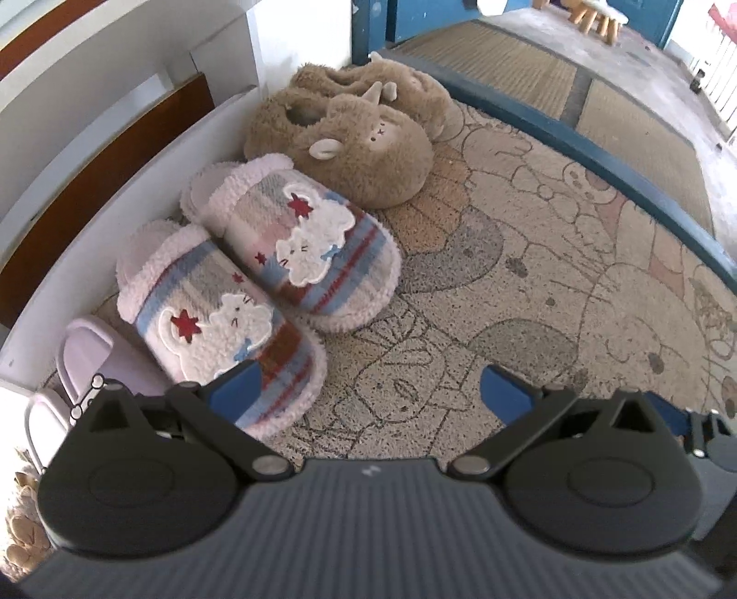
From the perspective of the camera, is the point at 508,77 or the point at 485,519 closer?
the point at 485,519

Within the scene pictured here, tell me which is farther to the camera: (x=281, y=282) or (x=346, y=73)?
(x=346, y=73)

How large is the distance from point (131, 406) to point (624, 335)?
0.427 metres

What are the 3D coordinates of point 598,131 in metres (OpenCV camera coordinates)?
(0.491, -0.329, 0.562)

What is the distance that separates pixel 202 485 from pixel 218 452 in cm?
1.4

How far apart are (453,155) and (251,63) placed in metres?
0.284

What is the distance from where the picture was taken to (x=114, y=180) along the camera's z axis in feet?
1.180

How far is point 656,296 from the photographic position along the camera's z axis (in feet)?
1.092

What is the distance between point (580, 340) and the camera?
30.6 cm

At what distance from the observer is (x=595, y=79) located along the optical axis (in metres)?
0.713

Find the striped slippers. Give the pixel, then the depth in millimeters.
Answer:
(258, 277), 273 millimeters

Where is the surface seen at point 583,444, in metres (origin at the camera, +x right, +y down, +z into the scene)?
(0.048, 0.036, 0.060)

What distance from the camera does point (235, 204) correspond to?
25.5cm

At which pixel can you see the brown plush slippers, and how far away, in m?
(350,138), 0.306 m

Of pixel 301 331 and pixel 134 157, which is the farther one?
pixel 134 157

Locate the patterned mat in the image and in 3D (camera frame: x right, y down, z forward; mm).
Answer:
(530,286), at (169, 3, 334)

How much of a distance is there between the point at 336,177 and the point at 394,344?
167mm

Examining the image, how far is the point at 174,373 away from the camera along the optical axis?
229mm

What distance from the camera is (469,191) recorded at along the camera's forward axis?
390mm

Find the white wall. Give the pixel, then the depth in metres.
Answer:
(115,198), 0.276 metres

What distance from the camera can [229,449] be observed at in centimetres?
6.5
